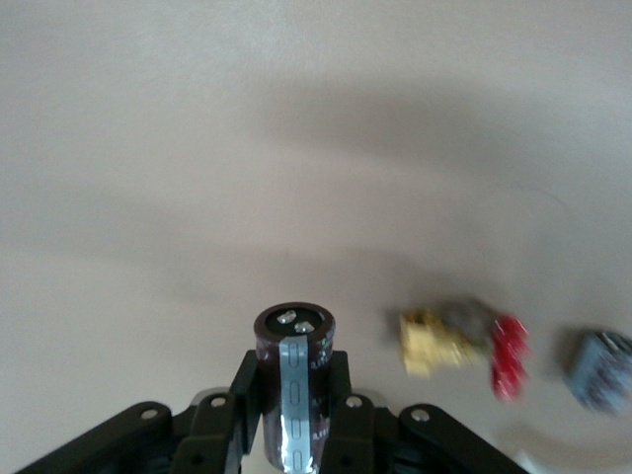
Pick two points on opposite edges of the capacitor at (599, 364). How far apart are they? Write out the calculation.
Physical size ≈ 5.2 cm
Endpoints: (599, 332), (599, 411)
Apparent size = 411 - 332 = 79 px
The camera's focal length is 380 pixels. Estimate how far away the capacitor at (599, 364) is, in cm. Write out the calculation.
Depth = focal length × physical size / apparent size = 380 × 5.2 / 79 = 25.0 cm
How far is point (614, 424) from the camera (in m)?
0.292
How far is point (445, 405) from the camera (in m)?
0.292
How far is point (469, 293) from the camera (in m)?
0.255
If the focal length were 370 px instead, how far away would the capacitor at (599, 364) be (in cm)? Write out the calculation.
Depth = focal length × physical size / apparent size = 370 × 5.2 / 79 = 24.4 cm
